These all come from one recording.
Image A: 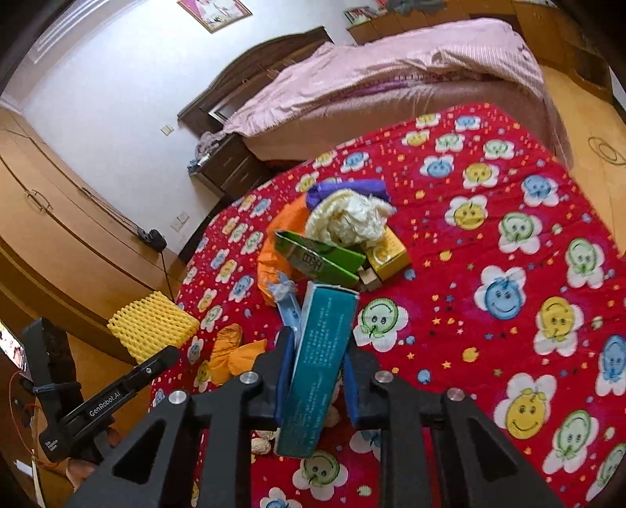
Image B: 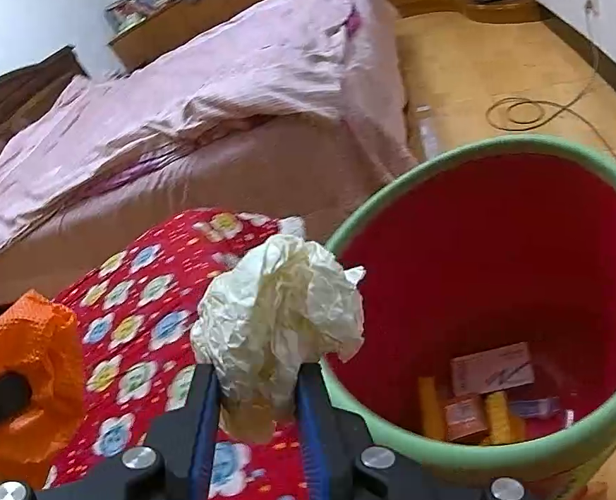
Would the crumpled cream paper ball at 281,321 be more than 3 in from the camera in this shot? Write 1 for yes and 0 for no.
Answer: 1
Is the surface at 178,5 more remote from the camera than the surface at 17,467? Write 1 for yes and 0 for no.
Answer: 1
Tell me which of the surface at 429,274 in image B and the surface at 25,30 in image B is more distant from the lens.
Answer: the surface at 25,30 in image B
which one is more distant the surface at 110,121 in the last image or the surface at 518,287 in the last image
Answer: The surface at 110,121 in the last image is further away.
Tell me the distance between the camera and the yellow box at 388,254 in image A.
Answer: Looks like 6.4 in.
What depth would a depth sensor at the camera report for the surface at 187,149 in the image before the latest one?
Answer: About 64.7 in from the camera.
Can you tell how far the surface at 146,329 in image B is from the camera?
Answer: That's 14.0 in.
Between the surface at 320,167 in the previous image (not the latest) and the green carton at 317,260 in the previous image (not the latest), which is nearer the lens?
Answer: The green carton at 317,260 in the previous image (not the latest).
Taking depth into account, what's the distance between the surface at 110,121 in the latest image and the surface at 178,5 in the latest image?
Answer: approx 79.6 in
